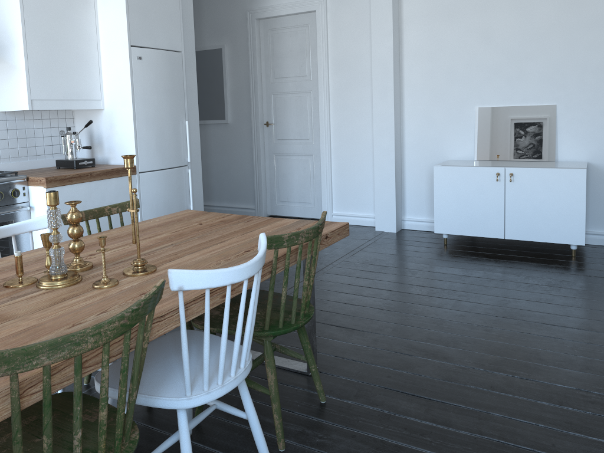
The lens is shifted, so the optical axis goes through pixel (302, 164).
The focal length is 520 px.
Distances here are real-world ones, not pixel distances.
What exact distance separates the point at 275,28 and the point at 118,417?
17.3 feet

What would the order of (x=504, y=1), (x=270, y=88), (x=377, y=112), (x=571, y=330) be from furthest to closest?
1. (x=270, y=88)
2. (x=377, y=112)
3. (x=504, y=1)
4. (x=571, y=330)

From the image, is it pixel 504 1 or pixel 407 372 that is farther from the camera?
pixel 504 1

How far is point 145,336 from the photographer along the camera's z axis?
4.32 ft

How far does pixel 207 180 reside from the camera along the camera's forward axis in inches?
263

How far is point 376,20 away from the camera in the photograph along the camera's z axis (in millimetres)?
5147

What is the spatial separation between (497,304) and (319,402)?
61.7 inches

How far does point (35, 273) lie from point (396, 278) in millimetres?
2633

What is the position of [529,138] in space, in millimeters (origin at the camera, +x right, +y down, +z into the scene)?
(2072, -233, 4720)

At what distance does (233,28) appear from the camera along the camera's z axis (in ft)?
20.5

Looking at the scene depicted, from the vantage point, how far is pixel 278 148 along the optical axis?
616 cm

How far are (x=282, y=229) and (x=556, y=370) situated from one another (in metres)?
1.45

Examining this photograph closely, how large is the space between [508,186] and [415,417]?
2.71m

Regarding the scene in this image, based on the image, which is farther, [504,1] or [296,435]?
[504,1]

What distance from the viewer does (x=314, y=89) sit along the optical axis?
230 inches

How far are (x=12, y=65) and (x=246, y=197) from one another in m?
3.24

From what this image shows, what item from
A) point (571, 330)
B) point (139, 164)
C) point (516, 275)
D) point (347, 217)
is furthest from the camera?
point (347, 217)

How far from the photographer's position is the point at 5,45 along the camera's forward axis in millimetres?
3707

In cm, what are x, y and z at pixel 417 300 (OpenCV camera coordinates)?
(76, 89, 339)

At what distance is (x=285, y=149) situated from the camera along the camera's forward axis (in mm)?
6115

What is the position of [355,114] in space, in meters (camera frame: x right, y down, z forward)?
(0.57, -0.54, 5.58)

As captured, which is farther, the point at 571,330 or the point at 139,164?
the point at 139,164

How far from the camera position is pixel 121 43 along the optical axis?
13.3ft
